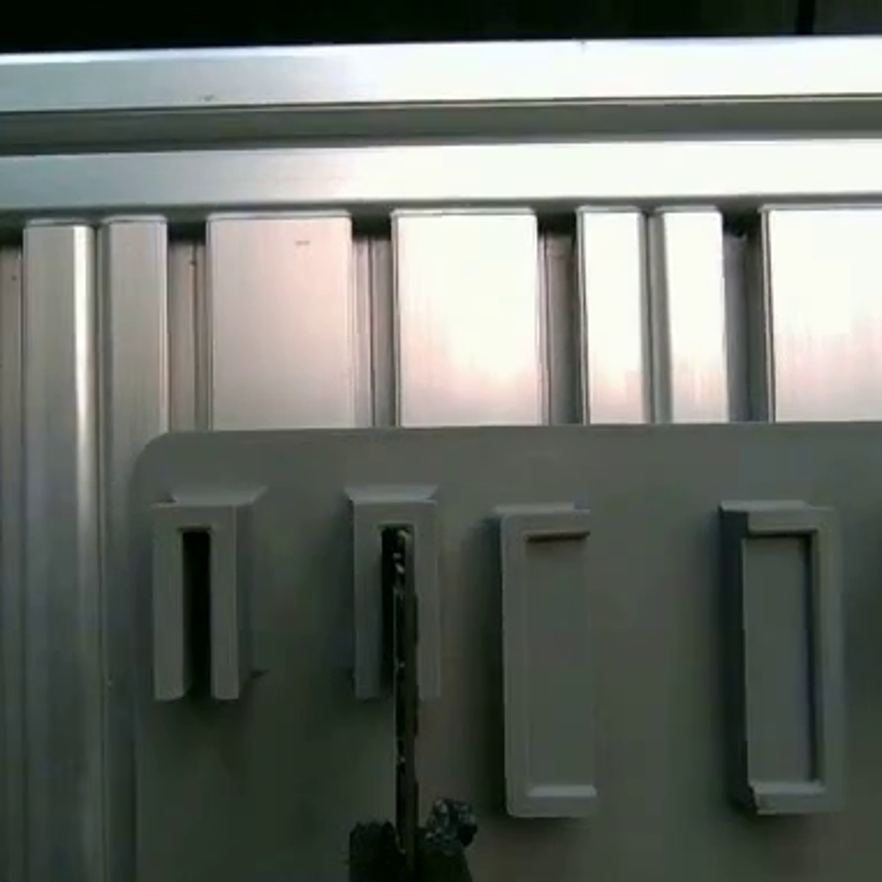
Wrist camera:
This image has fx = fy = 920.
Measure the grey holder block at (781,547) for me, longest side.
It's 60 mm long.
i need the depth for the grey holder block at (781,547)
The grey holder block at (781,547) sits about 179 mm away.
